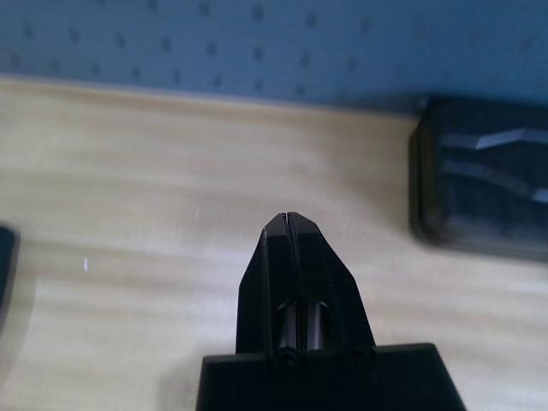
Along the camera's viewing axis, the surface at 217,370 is 6 cm out.
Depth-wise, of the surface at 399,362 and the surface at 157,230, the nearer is the surface at 399,362.
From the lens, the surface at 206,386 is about 6 cm away.
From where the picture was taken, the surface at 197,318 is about 18 cm away.
